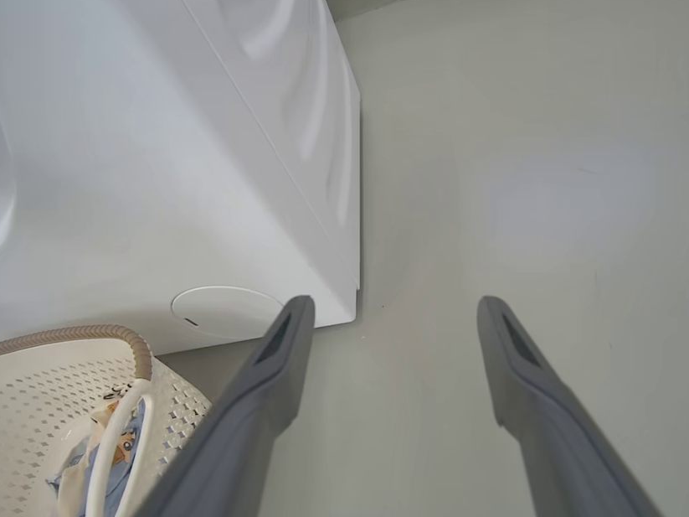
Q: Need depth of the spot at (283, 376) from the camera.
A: approximately 3.3 inches
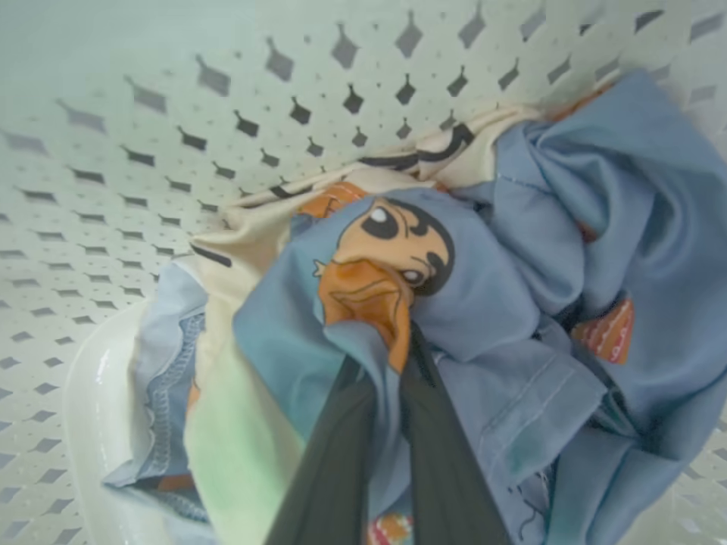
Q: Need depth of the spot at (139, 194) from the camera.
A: approximately 3.7 inches
